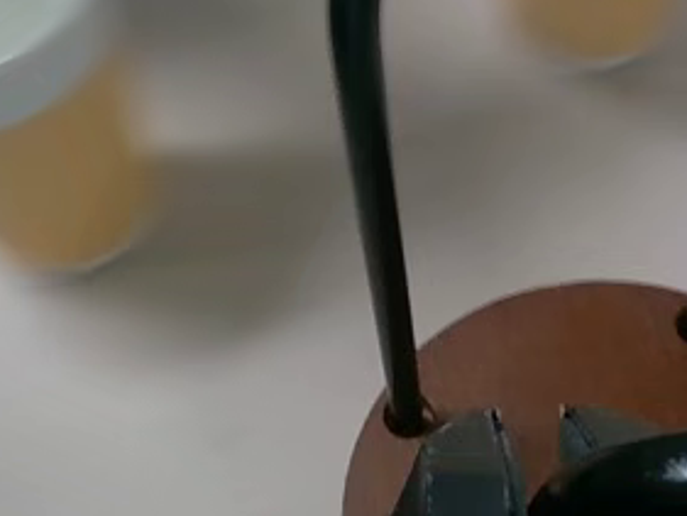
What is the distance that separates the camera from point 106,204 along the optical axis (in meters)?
0.276

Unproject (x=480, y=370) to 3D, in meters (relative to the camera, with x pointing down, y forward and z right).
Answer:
(0.016, 0.140, 0.020)

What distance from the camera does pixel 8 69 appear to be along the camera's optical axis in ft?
0.752

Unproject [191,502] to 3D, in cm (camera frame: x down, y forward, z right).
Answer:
(6.2, 24.4, -3.8)

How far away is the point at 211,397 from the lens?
26.2 centimetres

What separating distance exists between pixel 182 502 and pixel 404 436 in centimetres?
13.2

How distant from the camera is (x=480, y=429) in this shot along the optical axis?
85 millimetres

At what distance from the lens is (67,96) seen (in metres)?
0.244

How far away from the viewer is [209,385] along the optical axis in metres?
0.264

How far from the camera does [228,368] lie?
0.874 ft

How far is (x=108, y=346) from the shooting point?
0.276 m

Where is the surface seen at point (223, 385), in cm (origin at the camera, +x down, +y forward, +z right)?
(3.5, 26.3, -3.2)

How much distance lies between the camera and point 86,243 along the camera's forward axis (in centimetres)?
28.4
